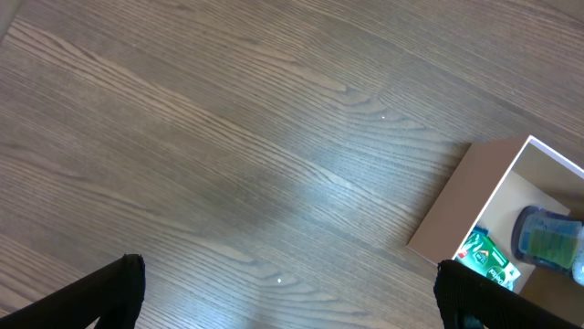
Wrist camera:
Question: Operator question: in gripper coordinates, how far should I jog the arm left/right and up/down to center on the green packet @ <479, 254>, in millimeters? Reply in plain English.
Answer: The in-plane displacement from the gripper axis to the green packet @ <479, 254> amounts to 260 millimeters right and 219 millimeters down.

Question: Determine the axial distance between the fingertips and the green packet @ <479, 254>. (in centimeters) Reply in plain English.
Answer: The fingertips would come level with the green packet @ <479, 254> after a forward move of 24.4 centimeters.

